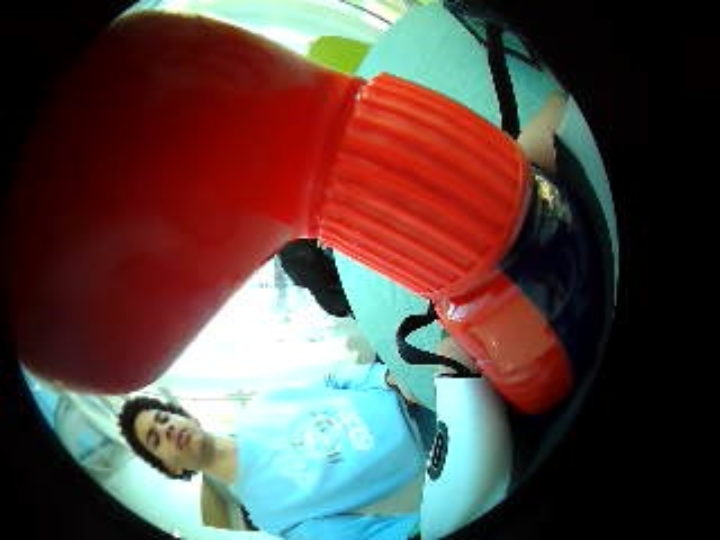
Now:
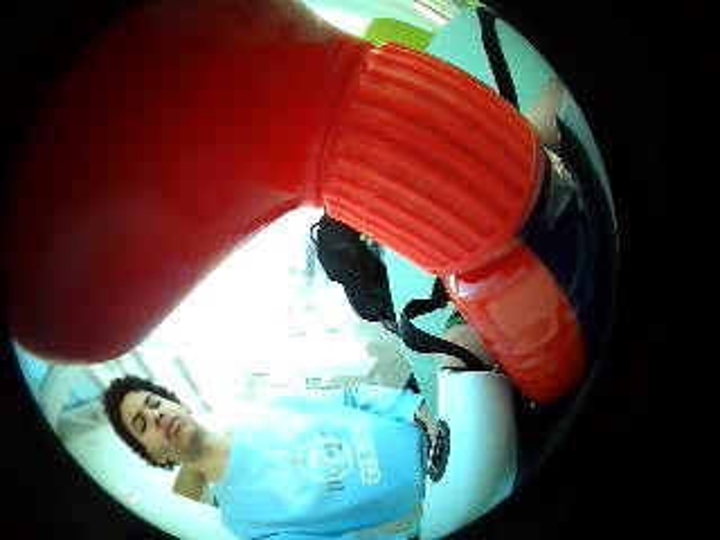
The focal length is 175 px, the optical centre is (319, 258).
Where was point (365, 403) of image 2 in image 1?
[345, 382]
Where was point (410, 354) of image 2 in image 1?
[365, 328]
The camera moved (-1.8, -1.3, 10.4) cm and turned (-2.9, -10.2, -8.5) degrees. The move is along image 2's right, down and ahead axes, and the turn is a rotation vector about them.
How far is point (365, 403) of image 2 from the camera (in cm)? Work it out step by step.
Same point in image 1: (345, 382)
Lens distortion: too large to triangulate
Depth by eye ≈ 37.6 cm
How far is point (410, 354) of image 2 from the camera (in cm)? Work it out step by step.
Same point in image 1: (365, 328)
Lens distortion: too large to triangulate
Depth by eye ≈ 29.0 cm
